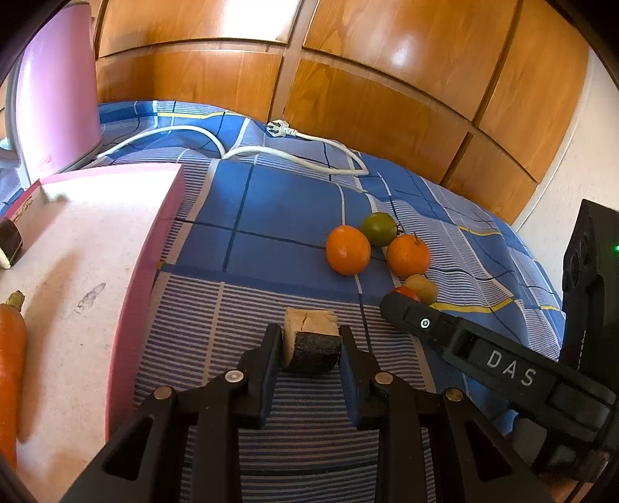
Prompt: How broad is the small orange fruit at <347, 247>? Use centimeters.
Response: 3.4

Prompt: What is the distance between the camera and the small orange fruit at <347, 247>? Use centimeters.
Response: 16.3

